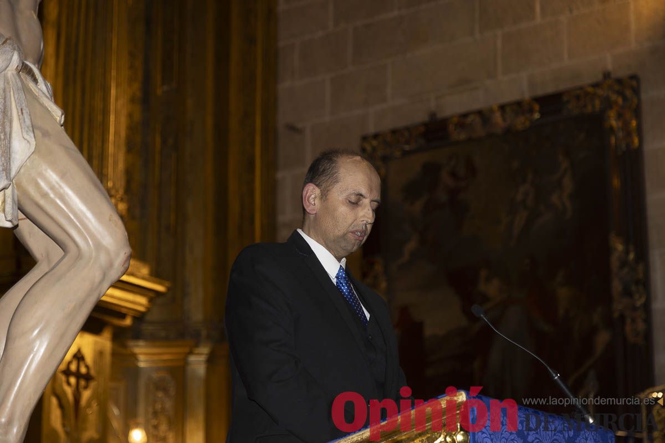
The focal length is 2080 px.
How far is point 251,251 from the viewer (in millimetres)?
6715

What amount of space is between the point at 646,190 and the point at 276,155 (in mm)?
4580

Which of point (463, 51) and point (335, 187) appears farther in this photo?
point (463, 51)

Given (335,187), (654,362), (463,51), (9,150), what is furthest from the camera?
(463,51)

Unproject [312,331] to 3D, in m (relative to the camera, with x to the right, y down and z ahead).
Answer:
(-0.06, 0.34, 6.34)

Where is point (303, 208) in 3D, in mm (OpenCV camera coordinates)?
(-100, -46, 7254)

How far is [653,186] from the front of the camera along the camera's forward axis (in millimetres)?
14641

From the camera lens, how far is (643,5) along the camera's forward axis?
15258mm

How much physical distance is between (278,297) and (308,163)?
37.8 ft

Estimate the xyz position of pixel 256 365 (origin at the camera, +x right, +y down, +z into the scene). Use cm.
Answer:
(-22, 42, 604)

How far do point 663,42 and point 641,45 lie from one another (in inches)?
8.9

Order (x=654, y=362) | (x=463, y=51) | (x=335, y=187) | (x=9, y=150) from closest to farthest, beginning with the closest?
1. (x=9, y=150)
2. (x=335, y=187)
3. (x=654, y=362)
4. (x=463, y=51)

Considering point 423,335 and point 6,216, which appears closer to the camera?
point 6,216

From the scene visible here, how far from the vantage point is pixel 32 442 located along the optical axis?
10.8 m

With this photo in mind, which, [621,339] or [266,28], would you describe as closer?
[621,339]

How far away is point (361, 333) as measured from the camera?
660cm

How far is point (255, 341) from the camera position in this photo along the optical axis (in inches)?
241

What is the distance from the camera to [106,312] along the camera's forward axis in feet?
37.5

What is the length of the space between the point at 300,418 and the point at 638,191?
29.3ft

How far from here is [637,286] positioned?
46.4ft

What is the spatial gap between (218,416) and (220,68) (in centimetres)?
323

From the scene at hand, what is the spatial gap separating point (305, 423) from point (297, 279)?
0.82m

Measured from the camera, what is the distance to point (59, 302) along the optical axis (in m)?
5.71
